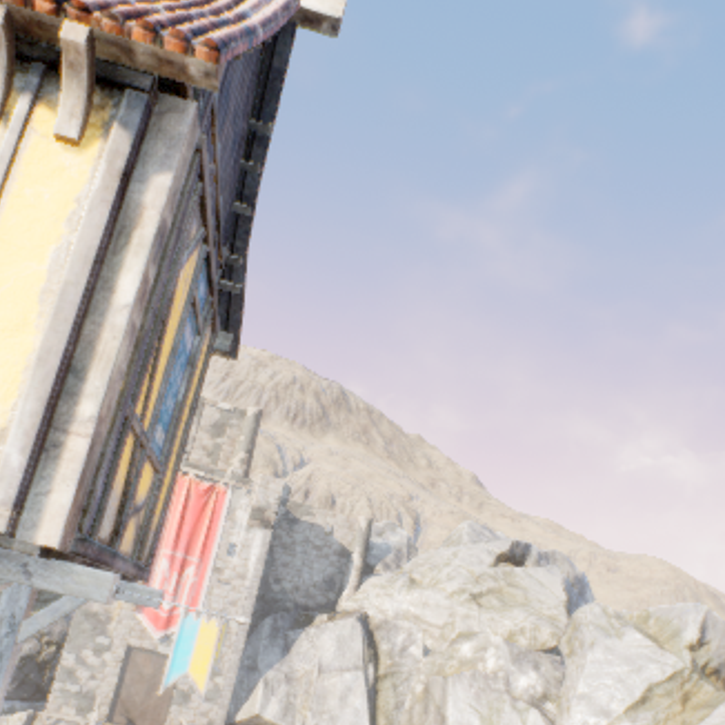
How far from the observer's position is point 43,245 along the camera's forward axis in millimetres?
4366

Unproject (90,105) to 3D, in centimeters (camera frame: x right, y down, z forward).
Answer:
(-170, -153, 467)

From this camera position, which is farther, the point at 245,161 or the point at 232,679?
the point at 232,679

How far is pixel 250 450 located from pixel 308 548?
24.1 ft

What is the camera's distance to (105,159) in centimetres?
459

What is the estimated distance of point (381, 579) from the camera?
42.5 m

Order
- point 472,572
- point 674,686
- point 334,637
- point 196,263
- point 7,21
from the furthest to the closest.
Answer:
point 472,572 > point 334,637 > point 674,686 > point 196,263 > point 7,21

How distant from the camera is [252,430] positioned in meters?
45.4

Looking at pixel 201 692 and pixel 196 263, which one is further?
pixel 196 263

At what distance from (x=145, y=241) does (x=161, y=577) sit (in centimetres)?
3513

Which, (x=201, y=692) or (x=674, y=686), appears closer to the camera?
(x=201, y=692)

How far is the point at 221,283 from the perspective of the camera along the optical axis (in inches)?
339

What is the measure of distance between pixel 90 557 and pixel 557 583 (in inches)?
1660

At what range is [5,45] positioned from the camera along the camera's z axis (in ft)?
14.8

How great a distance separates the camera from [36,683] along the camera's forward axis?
34080mm

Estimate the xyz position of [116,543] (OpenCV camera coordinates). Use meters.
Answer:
(-1.94, 1.44, 5.34)

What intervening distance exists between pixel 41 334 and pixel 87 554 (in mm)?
1400

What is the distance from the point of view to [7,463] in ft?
12.6

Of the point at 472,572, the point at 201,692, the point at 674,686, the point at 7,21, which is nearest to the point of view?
the point at 201,692

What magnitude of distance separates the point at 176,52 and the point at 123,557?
3.63 m

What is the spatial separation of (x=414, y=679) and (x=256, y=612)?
33.0ft

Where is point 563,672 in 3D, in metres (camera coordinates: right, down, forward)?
(10.16, 15.77, 34.21)

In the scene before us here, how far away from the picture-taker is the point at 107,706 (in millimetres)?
33497
